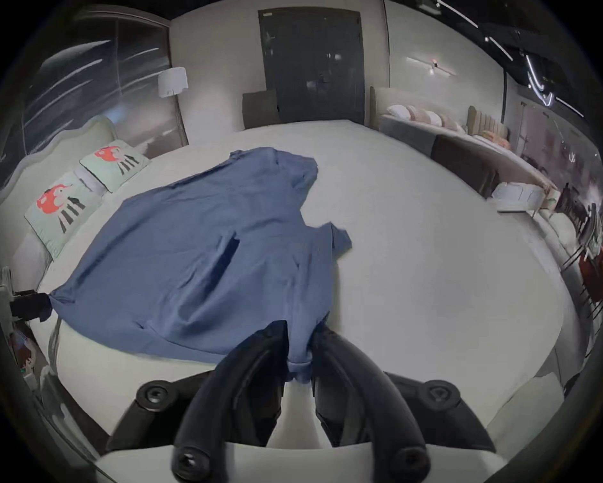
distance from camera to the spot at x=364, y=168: 0.37 meters
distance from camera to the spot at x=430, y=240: 0.20 meters
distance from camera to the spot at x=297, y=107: 2.21 meters
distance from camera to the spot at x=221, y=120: 2.13 meters
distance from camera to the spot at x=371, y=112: 2.24 meters
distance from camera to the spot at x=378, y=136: 0.67 meters
